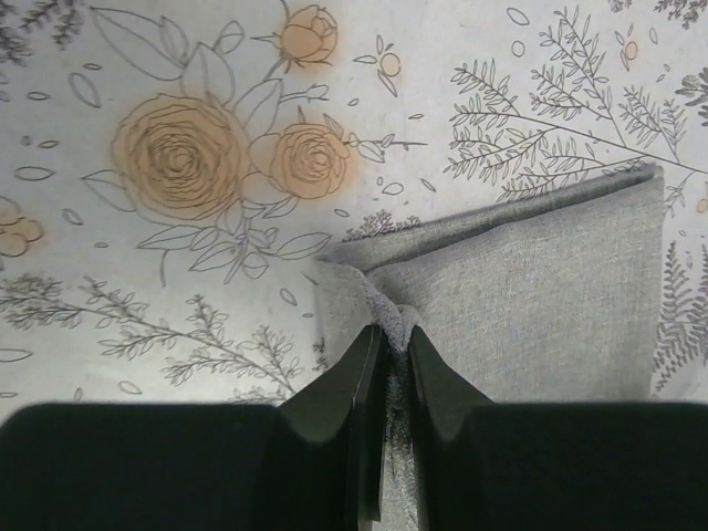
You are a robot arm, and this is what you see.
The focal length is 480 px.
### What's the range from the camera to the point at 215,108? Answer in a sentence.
The depth is 15.4 cm.

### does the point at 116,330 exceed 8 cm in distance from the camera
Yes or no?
yes

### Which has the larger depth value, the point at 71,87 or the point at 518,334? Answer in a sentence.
The point at 518,334 lies farther out.

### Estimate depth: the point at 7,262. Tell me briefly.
Maybe 14.9 cm.

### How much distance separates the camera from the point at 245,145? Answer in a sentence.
It's about 16.0 cm away.

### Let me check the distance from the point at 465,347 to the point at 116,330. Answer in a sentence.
The distance is about 14.2 cm.

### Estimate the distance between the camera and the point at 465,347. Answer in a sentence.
Its depth is about 21.8 cm.

